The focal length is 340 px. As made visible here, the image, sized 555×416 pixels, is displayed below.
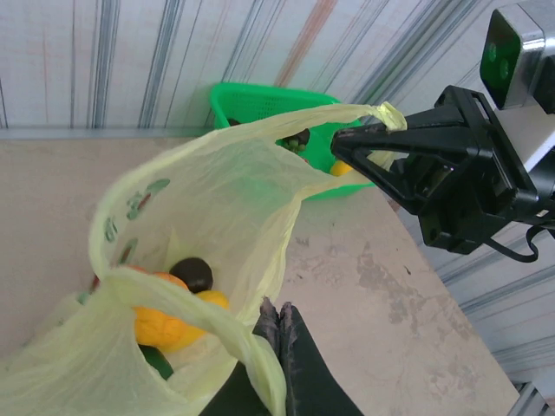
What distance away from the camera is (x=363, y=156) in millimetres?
228

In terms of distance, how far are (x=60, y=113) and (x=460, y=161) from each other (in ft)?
1.90

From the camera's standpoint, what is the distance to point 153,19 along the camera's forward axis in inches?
19.06

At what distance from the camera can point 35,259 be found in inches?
16.19

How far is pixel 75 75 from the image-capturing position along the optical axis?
49.9 cm

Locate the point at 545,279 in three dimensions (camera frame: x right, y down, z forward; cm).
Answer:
(53.7, 14.6, 66.2)

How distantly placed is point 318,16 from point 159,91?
319 millimetres

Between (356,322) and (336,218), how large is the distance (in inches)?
8.68

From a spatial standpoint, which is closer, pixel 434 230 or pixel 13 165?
pixel 434 230

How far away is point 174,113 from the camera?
0.65 metres

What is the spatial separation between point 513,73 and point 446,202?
0.274 feet

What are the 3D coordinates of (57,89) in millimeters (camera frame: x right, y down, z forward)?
(-326, -175, 504)

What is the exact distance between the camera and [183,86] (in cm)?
60.7

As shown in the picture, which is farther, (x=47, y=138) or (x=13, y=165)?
(x=47, y=138)

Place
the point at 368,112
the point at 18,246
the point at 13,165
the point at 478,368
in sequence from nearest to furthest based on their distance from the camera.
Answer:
1. the point at 368,112
2. the point at 18,246
3. the point at 13,165
4. the point at 478,368

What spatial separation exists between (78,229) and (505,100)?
486mm

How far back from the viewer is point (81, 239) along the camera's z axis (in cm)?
45.1

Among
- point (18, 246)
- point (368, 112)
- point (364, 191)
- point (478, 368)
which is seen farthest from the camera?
point (364, 191)

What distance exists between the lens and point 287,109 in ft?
2.51

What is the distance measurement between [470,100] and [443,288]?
634 millimetres

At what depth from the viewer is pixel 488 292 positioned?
0.74 meters

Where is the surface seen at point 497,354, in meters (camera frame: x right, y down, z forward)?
(0.498, 0.333, 0.746)

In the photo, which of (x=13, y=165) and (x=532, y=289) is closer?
(x=13, y=165)
